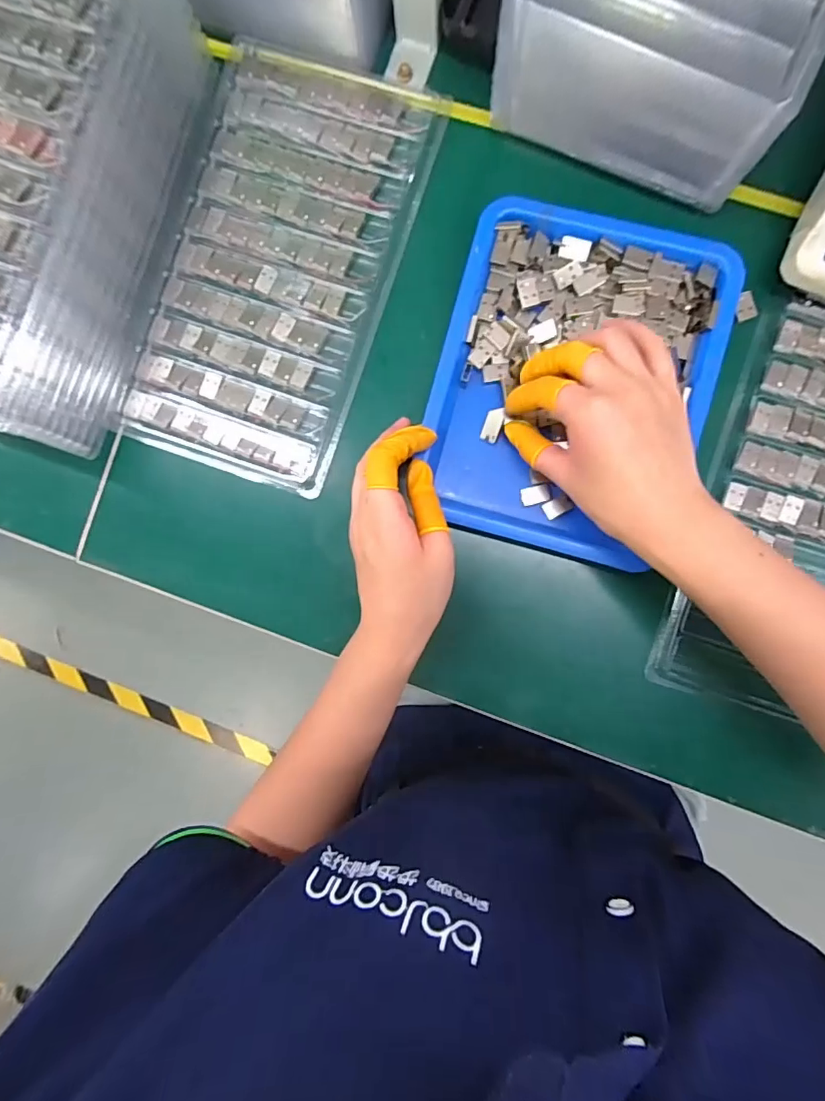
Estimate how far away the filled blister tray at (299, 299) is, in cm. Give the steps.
Opposite edges: (334, 79), (217, 468)
Real size ≈ 28.9 cm
Size in the image = √((334 − 217)² + (468 − 79)²) = 406 px
Focal length ≈ 500 px
Depth = focal length × real size / size in the image = 500 × 28.9 / 406 = 35.6 cm
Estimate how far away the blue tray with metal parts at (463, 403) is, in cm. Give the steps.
Opposite edges: (617, 218), (529, 546)
Real size ≈ 22.6 cm
Size in the image = √((617 − 529)² + (546 − 218)²) = 340 px
Depth = focal length × real size / size in the image = 500 × 22.6 / 340 = 33.2 cm
